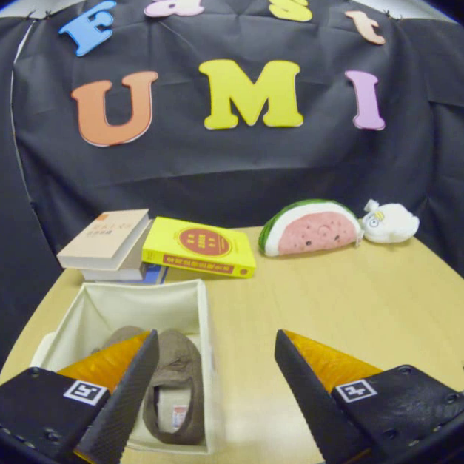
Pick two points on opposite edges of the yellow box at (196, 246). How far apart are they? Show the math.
Physical span ≈ 26.0 cm
Edges: (147, 238), (254, 257)
Span in the image = √((254 − 147)² + (257 − 238)²) = 109 px
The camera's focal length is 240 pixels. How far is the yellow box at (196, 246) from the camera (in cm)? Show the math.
Depth = focal length × physical span ÷ span in the image = 240 × 26.0 ÷ 109 = 57.2 cm
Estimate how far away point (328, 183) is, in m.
0.851
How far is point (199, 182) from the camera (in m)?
0.826
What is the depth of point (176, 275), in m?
0.562
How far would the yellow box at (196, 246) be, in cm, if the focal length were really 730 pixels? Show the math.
Depth = focal length × physical span ÷ span in the image = 730 × 26.0 ÷ 109 = 174.1 cm
